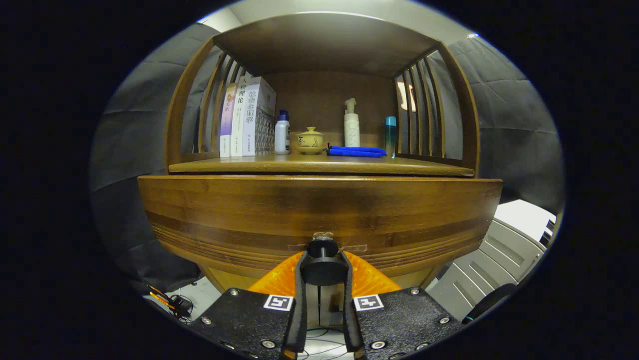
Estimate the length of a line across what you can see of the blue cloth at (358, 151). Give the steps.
Real size ≈ 13.5 cm
Opposite edges: (328, 150), (386, 153)
Size in the image = √((386 - 328)² + (153 - 150)²) = 58 px
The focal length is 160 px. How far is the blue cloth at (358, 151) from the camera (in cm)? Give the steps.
Distance from the camera = focal length · real size / size in the image = 160 · 13.5 / 58 = 37.2 cm
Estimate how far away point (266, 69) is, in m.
0.397
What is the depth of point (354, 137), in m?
0.427
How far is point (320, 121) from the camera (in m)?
0.494
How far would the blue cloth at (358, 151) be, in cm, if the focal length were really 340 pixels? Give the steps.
Distance from the camera = focal length · real size / size in the image = 340 · 13.5 / 58 = 79.1 cm
